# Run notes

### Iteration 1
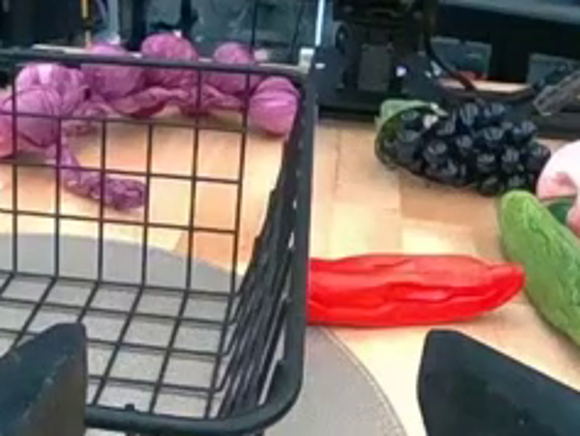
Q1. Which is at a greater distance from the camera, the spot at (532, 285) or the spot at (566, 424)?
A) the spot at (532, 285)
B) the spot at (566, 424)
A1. A


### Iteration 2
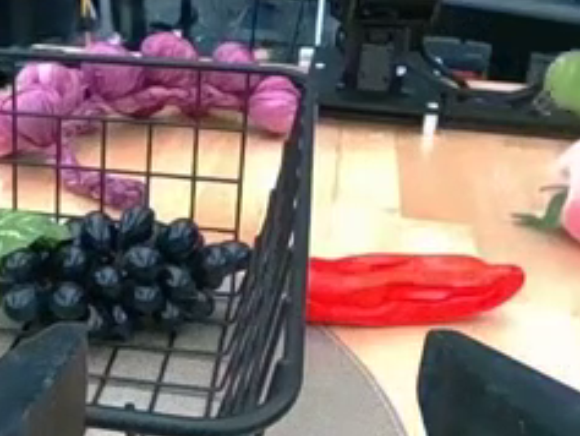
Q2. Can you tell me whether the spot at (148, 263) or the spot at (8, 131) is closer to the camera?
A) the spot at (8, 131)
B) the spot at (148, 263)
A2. B

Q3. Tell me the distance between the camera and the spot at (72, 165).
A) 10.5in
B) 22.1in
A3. B


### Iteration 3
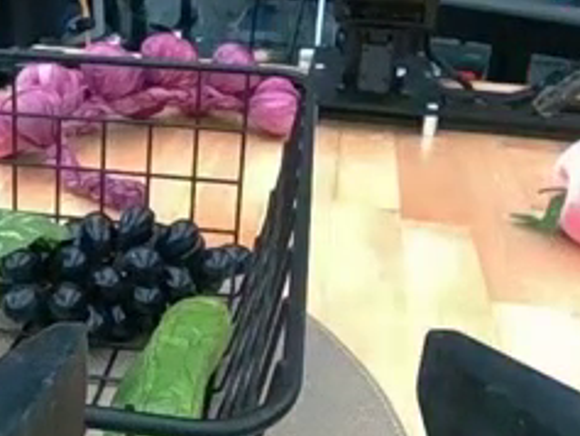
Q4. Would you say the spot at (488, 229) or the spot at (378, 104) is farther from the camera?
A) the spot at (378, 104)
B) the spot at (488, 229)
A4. A

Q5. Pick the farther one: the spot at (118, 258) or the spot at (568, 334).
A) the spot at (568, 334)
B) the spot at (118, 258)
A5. A

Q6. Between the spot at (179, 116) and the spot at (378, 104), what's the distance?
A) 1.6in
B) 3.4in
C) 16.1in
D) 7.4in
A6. D


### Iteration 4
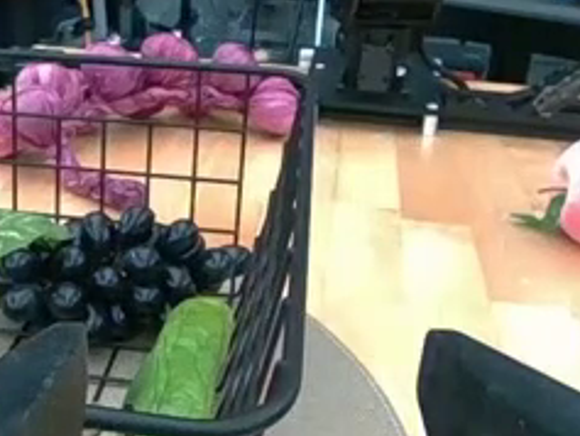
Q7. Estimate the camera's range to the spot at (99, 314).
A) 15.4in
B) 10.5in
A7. A

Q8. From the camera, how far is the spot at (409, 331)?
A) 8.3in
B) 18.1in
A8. B

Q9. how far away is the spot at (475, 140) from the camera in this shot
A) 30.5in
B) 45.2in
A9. A

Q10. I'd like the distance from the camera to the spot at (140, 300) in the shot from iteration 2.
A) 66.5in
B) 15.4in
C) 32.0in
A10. B

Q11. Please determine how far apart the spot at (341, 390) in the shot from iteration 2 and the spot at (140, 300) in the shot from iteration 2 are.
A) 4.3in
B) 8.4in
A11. A

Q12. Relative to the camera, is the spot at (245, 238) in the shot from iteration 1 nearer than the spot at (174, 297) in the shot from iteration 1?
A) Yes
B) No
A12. B

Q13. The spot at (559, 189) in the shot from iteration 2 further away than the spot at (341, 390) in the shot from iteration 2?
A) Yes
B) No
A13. A

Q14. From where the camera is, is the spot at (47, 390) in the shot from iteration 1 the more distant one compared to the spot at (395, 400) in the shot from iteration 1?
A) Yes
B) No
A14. B

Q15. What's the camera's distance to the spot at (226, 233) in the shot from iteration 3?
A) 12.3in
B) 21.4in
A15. B

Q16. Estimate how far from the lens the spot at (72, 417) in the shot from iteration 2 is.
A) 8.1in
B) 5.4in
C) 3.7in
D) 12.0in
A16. C

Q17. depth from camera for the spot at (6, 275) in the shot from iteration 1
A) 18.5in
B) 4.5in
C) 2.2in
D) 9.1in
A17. A

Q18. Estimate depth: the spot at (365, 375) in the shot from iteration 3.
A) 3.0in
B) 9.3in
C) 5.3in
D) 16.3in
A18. D

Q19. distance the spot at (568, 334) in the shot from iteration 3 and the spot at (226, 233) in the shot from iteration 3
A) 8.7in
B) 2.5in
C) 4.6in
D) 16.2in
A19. A

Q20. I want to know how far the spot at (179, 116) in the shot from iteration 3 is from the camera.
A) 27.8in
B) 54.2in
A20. A

